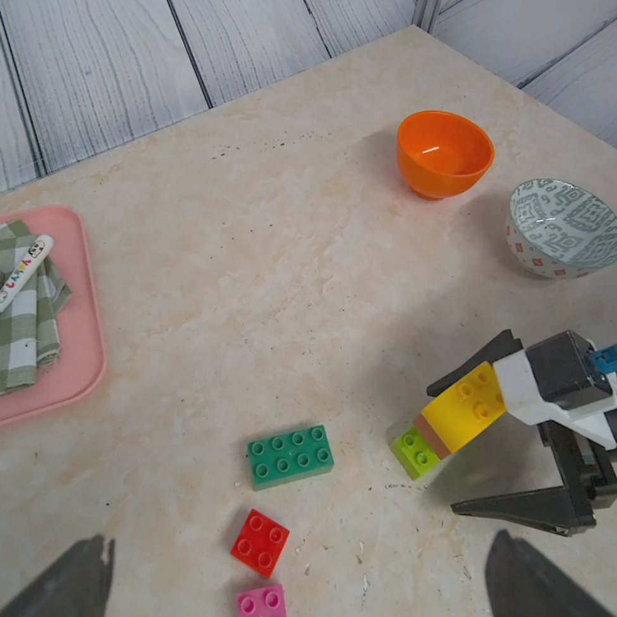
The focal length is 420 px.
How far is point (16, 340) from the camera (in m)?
0.354
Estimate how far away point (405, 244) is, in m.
0.465
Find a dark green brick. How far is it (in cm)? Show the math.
Location: (292, 456)
Edges: (250, 466), (330, 447)
Size in pixels = √((330 − 250)² + (466 − 447)²) = 82 px
True size ≈ 6.3 cm
Distance = focal length × true size / size in pixels = 420 × 6.3 / 82 = 32.3 cm
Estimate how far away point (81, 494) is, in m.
0.314
